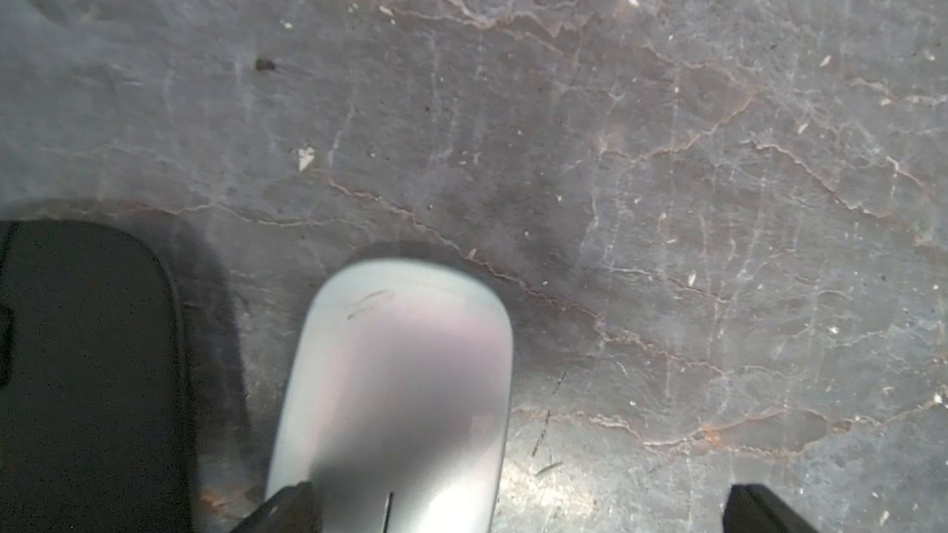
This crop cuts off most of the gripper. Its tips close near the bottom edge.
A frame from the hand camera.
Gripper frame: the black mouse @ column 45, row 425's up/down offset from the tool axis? A correction of 2.4cm up.
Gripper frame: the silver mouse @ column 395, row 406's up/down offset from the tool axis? A correction of 1.2cm up.
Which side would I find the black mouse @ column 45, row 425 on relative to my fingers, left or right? Easy: left.
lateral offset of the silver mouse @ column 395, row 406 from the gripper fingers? 2.9cm left to line up with the silver mouse @ column 395, row 406.
